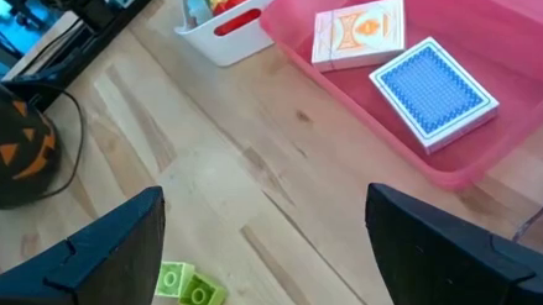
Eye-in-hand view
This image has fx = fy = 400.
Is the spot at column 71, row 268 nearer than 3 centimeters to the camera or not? No
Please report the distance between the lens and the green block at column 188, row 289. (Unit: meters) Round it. Approximately 0.38 meters
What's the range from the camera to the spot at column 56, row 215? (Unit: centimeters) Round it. Approximately 52 centimeters
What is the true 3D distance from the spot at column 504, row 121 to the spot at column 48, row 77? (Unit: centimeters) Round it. Approximately 61 centimeters
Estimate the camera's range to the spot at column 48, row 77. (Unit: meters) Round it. Approximately 0.61 meters
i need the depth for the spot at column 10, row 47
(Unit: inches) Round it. Approximately 61 inches
